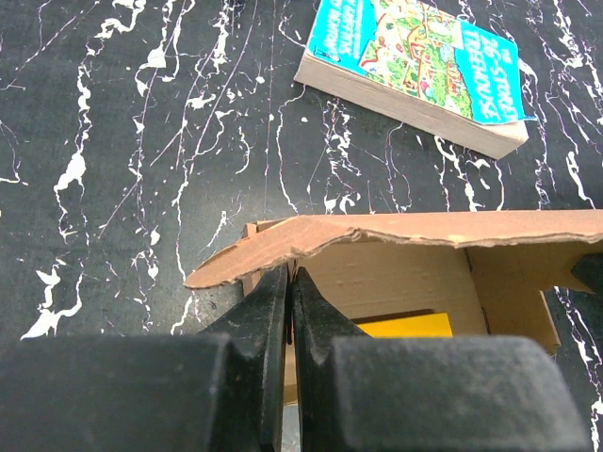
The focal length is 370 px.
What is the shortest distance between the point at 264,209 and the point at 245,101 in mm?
91

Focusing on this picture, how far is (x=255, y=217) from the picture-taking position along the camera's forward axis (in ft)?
0.843

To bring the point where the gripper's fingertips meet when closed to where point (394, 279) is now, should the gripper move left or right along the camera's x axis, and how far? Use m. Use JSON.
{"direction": "right", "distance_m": 0.074}

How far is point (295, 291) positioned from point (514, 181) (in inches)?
11.71

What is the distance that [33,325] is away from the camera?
203 millimetres

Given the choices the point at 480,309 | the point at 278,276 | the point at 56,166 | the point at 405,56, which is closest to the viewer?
the point at 278,276

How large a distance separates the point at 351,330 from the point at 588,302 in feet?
1.054

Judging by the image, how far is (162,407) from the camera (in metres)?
0.030

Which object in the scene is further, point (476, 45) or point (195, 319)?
point (476, 45)

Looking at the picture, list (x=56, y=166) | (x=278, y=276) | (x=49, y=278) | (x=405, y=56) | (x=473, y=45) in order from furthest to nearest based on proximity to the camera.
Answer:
(x=473, y=45) → (x=405, y=56) → (x=56, y=166) → (x=49, y=278) → (x=278, y=276)

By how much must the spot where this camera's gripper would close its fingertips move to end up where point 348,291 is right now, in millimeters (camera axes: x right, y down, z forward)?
(39, 25, 107)

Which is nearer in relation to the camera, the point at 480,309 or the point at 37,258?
the point at 37,258

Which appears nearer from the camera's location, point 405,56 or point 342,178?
point 342,178

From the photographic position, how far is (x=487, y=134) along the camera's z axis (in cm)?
30.7

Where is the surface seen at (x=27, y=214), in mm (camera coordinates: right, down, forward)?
(-162, -9, 221)

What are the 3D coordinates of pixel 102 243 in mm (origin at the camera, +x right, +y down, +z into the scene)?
(-119, 9, 226)

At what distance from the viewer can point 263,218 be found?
258mm

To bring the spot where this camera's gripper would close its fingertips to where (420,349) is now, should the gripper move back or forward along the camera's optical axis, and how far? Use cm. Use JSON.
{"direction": "back", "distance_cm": 11.6}

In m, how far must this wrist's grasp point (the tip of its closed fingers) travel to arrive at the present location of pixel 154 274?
0.116

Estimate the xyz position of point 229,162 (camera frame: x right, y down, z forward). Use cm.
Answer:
(-4.7, -4.8, 26.6)

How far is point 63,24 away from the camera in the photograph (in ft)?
0.889

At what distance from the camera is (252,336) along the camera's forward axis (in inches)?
3.07

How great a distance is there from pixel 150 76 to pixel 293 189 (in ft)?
0.448

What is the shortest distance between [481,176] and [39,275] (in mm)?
338

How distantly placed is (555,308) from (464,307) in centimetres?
8.4

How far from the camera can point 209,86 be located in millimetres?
284

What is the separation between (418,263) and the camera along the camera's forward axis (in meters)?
0.278
